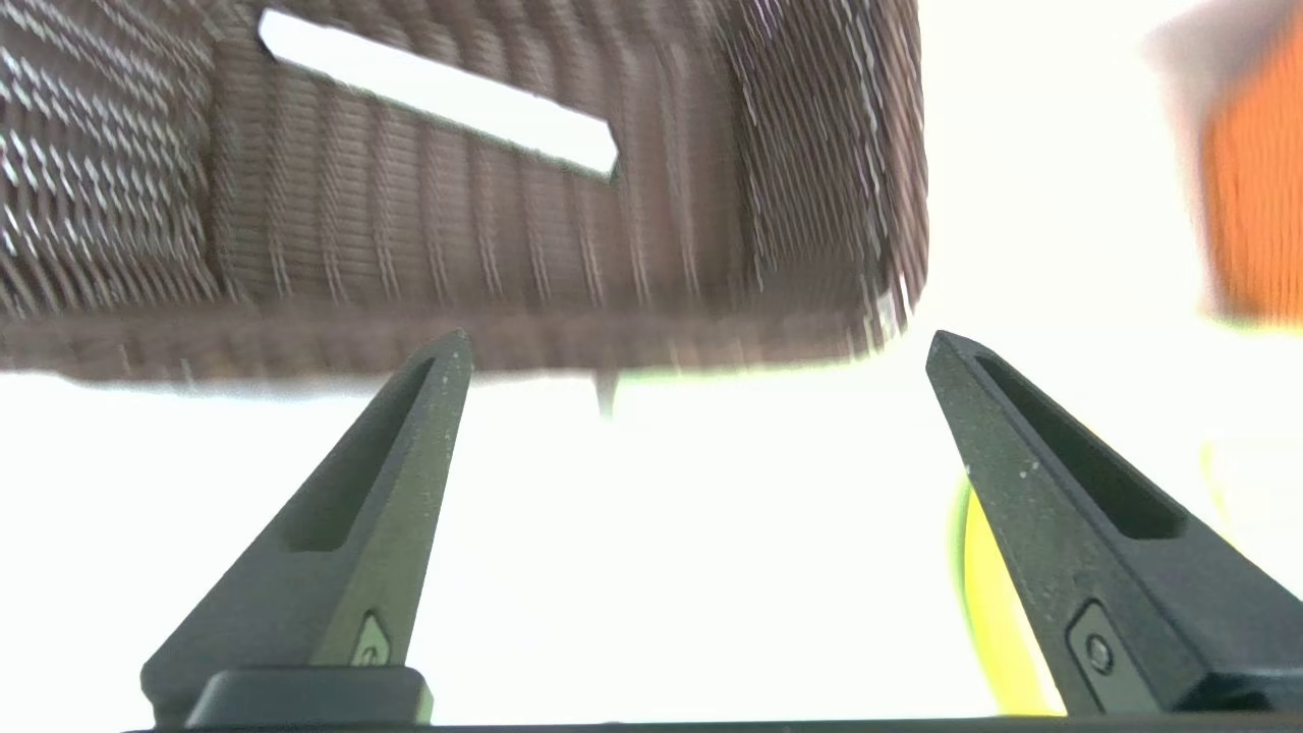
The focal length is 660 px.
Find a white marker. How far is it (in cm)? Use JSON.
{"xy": [438, 94], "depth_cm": 29.5}
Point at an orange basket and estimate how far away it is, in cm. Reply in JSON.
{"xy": [1257, 193], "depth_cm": 32.6}
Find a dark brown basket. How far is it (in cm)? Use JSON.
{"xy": [794, 183], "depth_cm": 27.0}
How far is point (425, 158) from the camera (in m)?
0.290
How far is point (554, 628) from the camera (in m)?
0.278
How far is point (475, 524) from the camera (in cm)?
28.0
